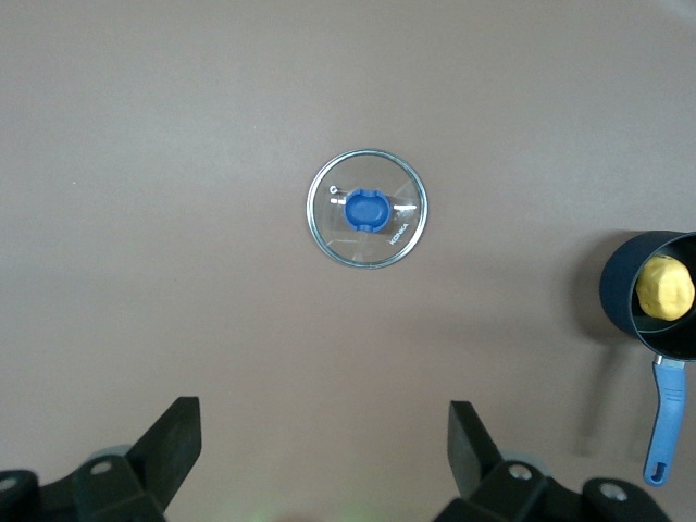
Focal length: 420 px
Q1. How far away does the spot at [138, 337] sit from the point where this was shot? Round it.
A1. Roughly 0.66 m.

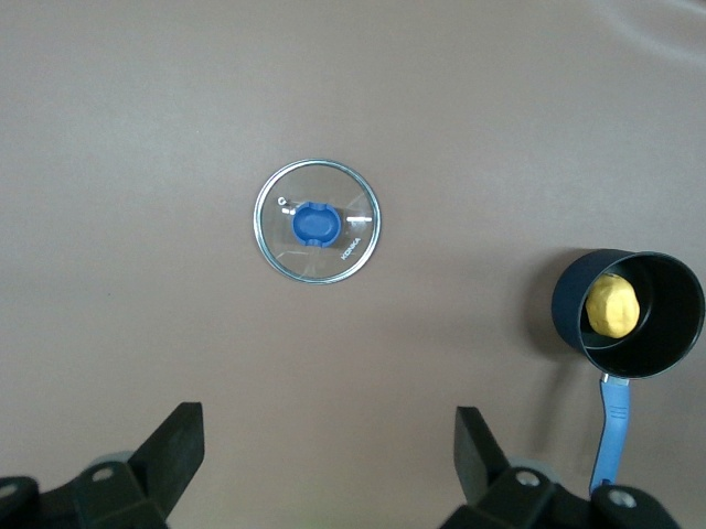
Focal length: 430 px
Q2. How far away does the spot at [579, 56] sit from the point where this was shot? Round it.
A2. Roughly 0.57 m.

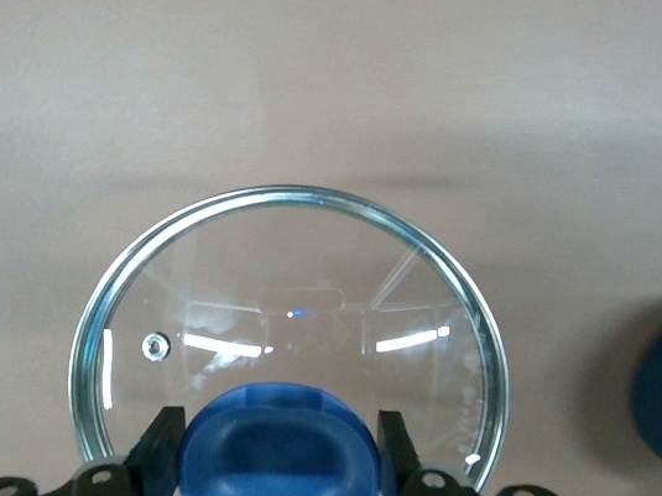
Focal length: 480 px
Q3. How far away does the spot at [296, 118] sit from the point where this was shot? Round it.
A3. Roughly 0.34 m.

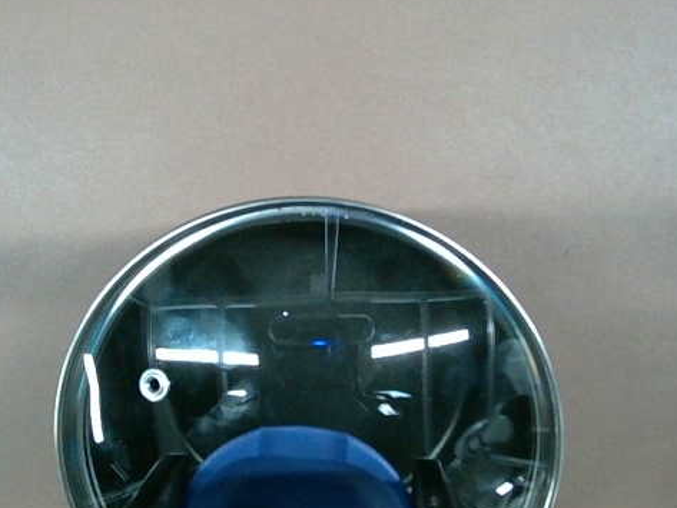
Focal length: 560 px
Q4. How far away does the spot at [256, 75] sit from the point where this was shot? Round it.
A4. Roughly 0.25 m.

